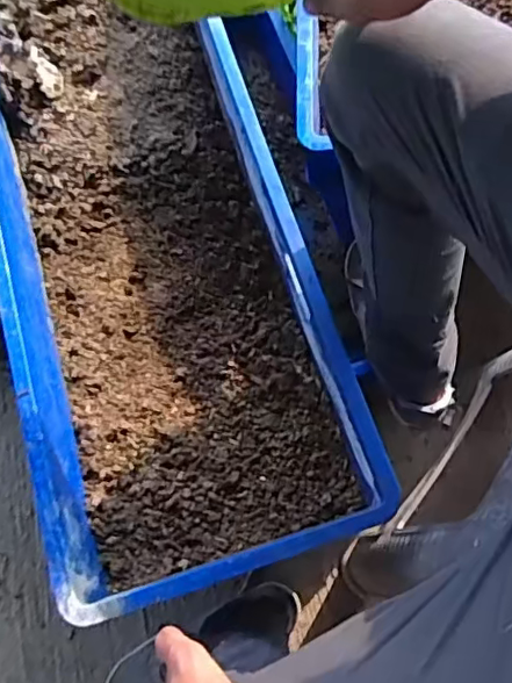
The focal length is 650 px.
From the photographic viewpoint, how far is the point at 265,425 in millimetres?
766

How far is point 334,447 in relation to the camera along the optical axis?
74.8cm

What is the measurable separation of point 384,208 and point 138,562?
1.500ft

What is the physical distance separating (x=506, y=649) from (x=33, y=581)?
742 mm

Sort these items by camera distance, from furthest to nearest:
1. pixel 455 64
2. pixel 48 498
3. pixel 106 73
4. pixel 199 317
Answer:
pixel 106 73 > pixel 199 317 > pixel 48 498 > pixel 455 64

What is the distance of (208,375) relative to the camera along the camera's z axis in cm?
80.1

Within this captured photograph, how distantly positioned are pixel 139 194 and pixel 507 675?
74.1 centimetres

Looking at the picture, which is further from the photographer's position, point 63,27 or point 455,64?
point 63,27

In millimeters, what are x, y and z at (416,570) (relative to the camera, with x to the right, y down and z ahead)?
(154, 219, 617)

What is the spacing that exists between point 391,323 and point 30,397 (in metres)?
0.384

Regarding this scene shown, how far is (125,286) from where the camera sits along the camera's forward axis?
867 millimetres

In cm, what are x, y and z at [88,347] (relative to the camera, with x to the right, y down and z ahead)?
(-21.0, 0.8, 83.3)

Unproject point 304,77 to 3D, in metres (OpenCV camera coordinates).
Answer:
(0.061, -0.325, 0.799)

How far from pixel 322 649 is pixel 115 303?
552mm

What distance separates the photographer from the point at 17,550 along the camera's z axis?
0.939 m

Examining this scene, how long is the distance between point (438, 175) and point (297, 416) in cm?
35.7

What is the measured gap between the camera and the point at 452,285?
65.6 centimetres

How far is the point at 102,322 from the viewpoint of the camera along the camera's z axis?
2.792 feet

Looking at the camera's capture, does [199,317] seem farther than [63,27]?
No

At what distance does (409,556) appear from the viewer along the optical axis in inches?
25.34

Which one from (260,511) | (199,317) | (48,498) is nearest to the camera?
(48,498)

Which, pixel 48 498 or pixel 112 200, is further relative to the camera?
pixel 112 200

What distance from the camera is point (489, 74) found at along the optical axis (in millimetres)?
446
